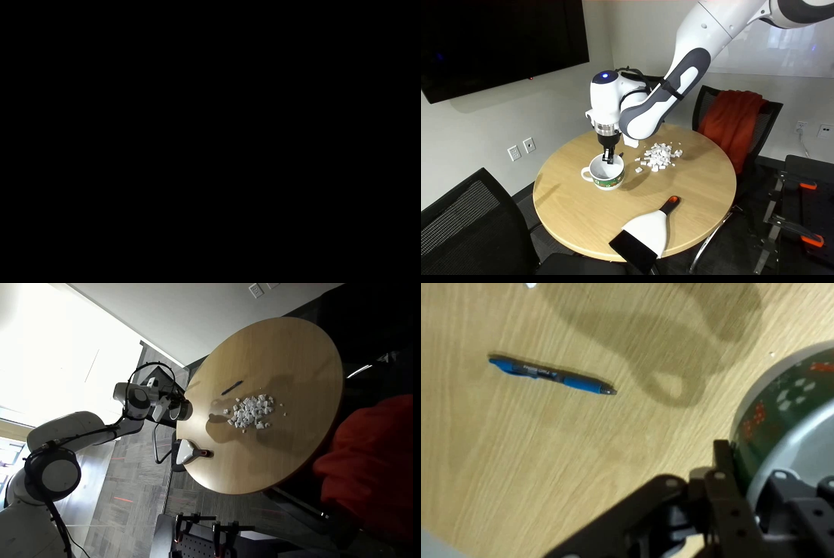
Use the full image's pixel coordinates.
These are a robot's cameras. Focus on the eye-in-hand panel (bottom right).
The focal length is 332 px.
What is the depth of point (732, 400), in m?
0.31
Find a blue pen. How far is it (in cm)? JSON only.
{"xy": [551, 375], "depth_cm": 33.4}
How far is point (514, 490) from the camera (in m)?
0.44
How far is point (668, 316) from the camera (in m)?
0.28
